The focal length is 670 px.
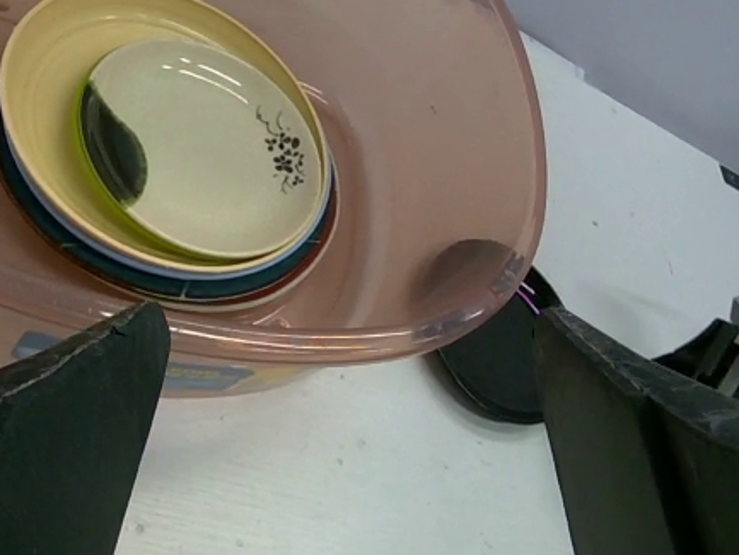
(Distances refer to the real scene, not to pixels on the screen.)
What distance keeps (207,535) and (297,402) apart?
95mm

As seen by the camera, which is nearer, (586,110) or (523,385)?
(523,385)

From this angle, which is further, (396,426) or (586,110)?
(586,110)

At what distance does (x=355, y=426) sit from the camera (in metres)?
0.437

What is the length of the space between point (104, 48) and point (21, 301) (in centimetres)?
23.0

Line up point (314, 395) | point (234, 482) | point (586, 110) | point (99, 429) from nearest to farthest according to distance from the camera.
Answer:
1. point (99, 429)
2. point (234, 482)
3. point (314, 395)
4. point (586, 110)

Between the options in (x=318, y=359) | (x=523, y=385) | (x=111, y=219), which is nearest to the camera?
(x=318, y=359)

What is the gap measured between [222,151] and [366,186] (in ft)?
0.481

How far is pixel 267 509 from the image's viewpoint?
1.268 feet

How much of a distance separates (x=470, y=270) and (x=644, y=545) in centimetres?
26.7

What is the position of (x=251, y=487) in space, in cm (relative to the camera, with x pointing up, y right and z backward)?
(-11.9, -6.7, -38.7)

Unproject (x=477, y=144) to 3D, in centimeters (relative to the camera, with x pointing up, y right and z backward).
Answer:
(8.7, 7.0, -43.2)

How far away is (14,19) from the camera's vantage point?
434 millimetres

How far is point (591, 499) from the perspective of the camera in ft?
0.370

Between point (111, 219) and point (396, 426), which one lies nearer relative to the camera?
point (111, 219)

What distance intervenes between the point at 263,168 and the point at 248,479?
0.624 feet

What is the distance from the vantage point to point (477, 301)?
1.046ft

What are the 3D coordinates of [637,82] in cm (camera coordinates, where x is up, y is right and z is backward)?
(25.2, 34.7, -85.1)

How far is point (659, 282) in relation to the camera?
0.698m

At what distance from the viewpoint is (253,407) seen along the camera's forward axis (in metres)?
0.408

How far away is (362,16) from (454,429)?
1.020ft

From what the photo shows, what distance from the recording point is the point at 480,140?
1.407 ft

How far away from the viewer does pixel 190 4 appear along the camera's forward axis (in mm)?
430
